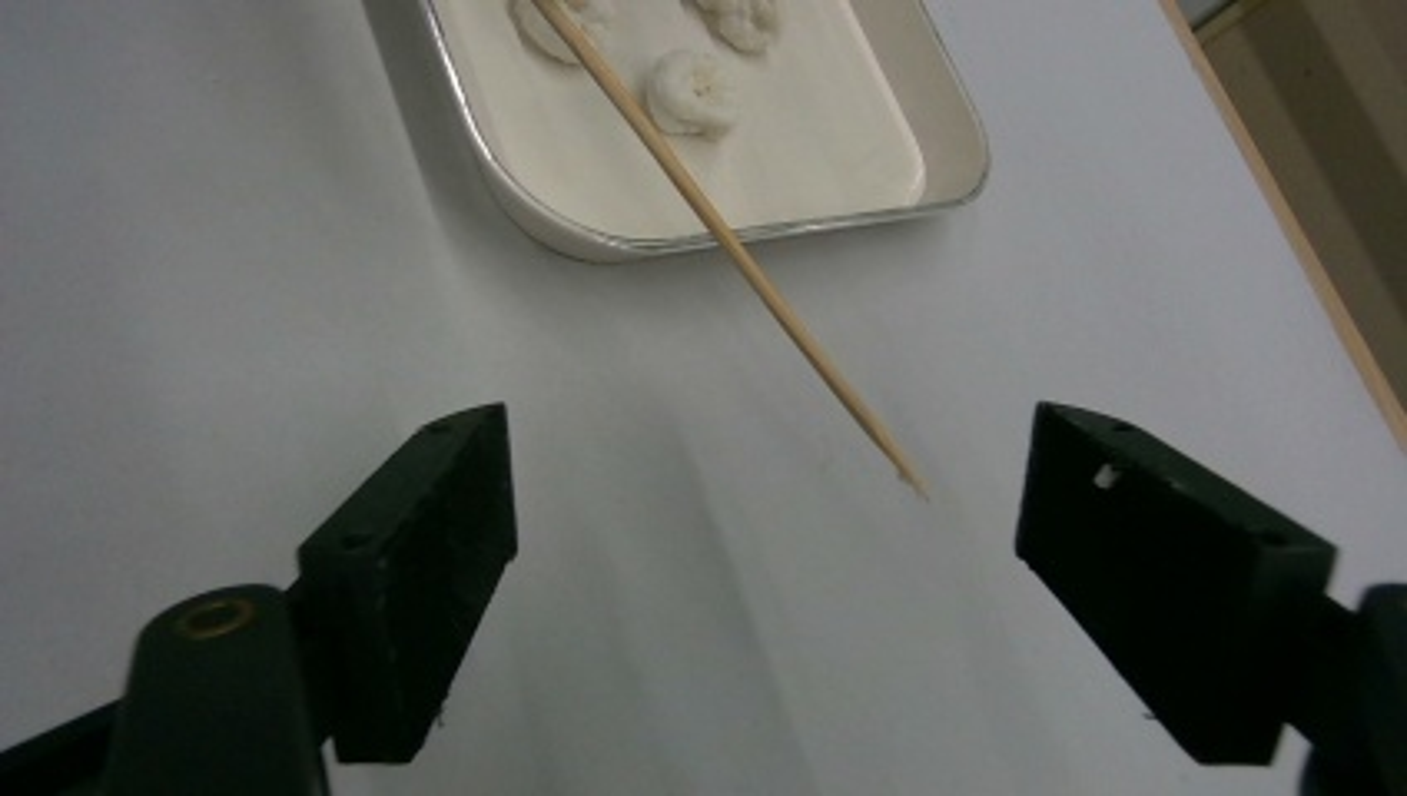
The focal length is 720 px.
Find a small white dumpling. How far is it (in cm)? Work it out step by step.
Location: (691, 91)
Endpoints: (693, 51), (693, 134)
Span in the image = 134 - 51 = 83 px
Physical span: about 2.0 cm
Distance = focal length * physical span / span in the image = 720 * 2.0 / 83 = 17.3 cm
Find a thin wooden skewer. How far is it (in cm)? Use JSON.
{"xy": [857, 406], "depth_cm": 16.4}
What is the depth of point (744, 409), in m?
0.16
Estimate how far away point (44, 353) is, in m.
0.10
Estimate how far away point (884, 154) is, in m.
0.21
